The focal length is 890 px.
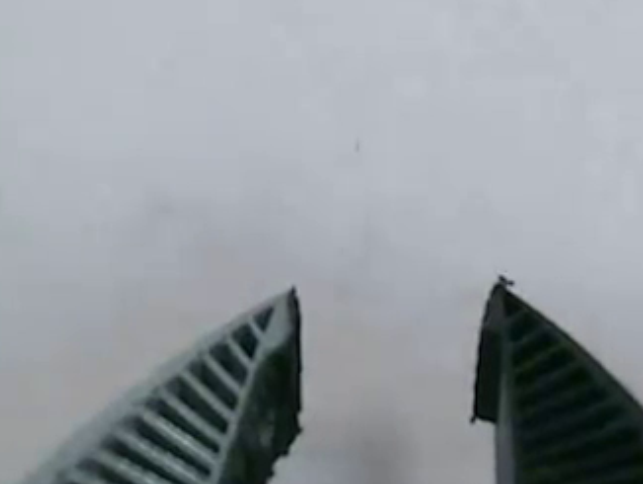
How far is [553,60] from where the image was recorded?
15.6 cm

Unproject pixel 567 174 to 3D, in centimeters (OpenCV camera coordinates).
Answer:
(4.2, -1.2, 15.2)

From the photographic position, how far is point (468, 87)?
0.158 m

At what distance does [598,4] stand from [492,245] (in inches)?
1.91

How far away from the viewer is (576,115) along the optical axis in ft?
0.503

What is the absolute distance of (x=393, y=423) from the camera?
149mm

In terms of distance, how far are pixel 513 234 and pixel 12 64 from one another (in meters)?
0.102

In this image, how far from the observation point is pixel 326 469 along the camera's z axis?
0.150 metres

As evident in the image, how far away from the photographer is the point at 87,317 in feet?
0.533

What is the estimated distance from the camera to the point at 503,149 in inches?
6.09

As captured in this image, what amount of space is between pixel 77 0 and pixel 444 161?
8.0 cm

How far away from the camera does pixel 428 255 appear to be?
154 mm

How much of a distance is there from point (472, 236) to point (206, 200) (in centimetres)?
4.8

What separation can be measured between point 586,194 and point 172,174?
0.074 metres

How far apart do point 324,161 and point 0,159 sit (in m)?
0.062

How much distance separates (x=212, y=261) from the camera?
0.160 metres

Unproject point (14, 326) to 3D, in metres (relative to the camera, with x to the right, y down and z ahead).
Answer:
(-0.055, 0.015, 0.165)

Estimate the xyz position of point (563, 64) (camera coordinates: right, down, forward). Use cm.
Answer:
(4.3, -3.2, 15.6)
